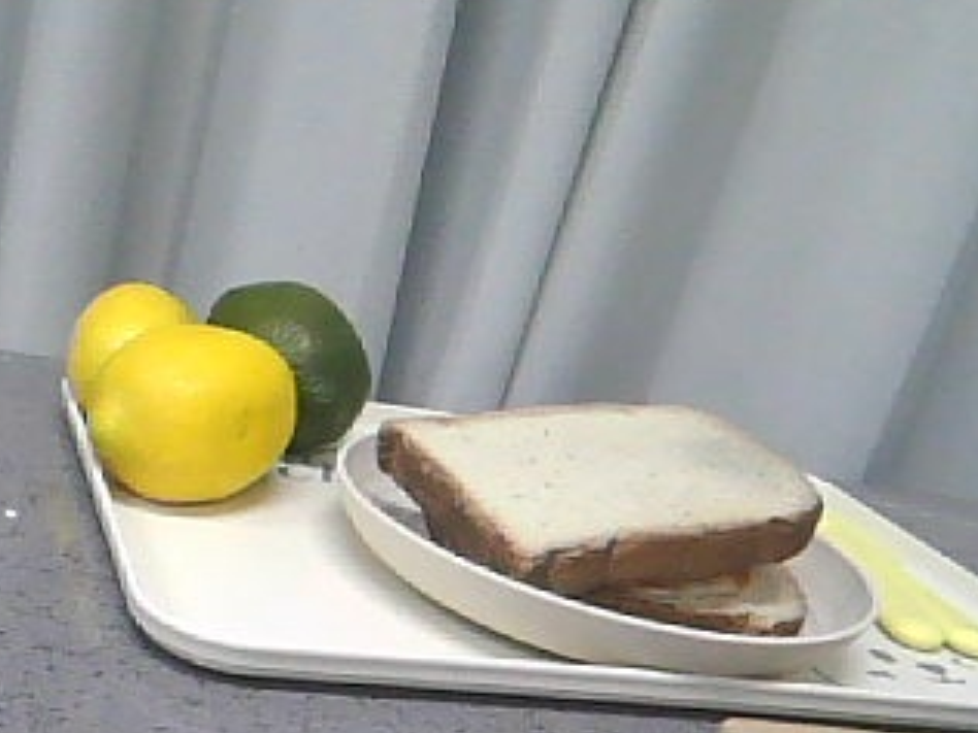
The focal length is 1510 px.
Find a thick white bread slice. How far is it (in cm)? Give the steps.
Position in the image: (577, 499)
Edge pixels: (416, 501), (818, 501)
Apparent size = 818 - 416 = 402 px
True size ≈ 14.1 cm
Distance from the camera = focal length × true size / apparent size = 1510 × 14.1 / 402 = 53.0 cm
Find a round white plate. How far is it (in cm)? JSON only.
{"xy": [571, 629], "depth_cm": 46.7}
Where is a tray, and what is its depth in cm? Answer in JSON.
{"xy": [255, 586], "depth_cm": 49.8}
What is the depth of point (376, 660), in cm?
43.6
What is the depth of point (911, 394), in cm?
82.0
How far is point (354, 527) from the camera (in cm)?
53.1
